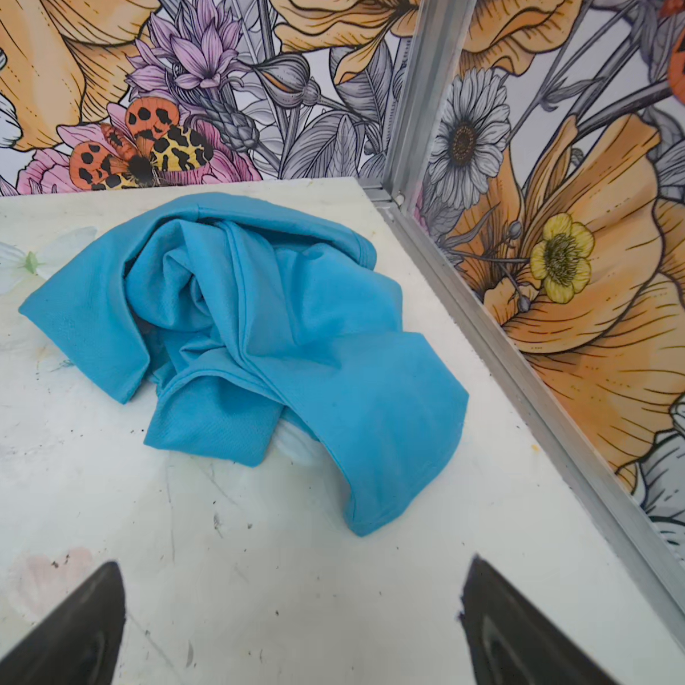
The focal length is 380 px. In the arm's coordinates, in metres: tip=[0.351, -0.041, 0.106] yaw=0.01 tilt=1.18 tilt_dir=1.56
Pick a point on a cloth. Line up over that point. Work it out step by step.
Cloth: pixel (249, 331)
Where the gripper would land: (278, 642)
Gap right in the image ≈ -0.019 m
Gap up in the image ≈ 0.115 m
Image right, in the arm's axes = (cos(yaw), sin(yaw)) = (cos(0.01), sin(0.01)) = (1.000, 0.010)
Image up, in the arm's axes = (-sin(yaw), cos(yaw)) = (-0.010, 1.000)
Move = gap right × image right + gap up × image up = -0.019 × (1.000, 0.010) + 0.115 × (-0.010, 1.000) = (-0.020, 0.115) m
Target = tip + move = (0.351, -0.041) + (-0.020, 0.115) = (0.331, 0.074) m
Length of the move = √((-0.020)² + 0.115²) = 0.117 m
Lined up before the move (within 0.02 m)? 0.117 ≥ 0.02, so no
